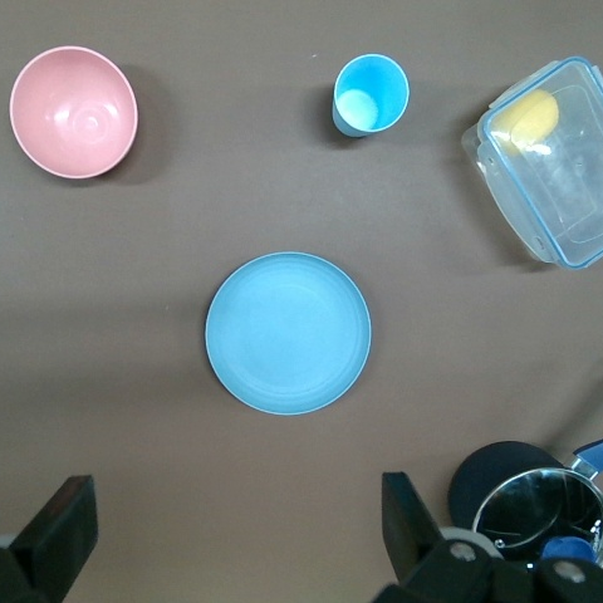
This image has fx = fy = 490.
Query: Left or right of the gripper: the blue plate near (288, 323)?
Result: Right, I think.
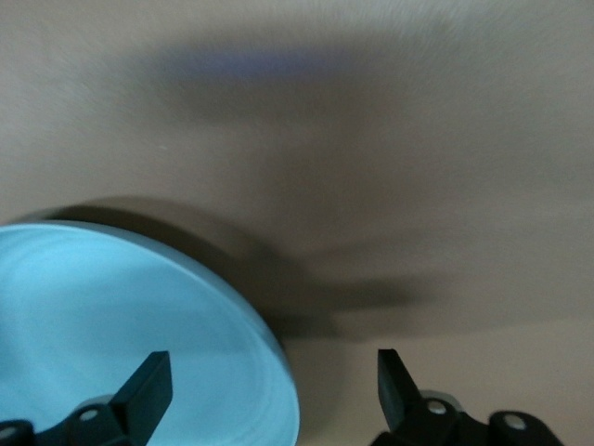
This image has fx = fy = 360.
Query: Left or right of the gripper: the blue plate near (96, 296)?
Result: Left, I think.
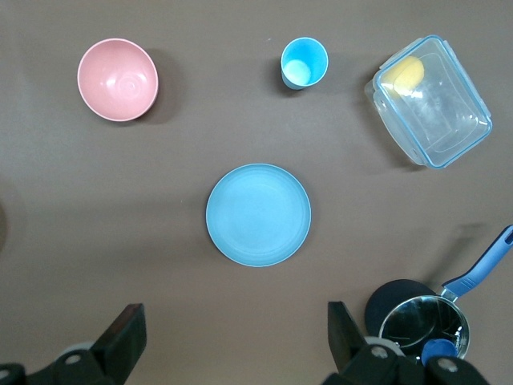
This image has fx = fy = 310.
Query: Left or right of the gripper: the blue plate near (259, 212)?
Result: Right, I think.
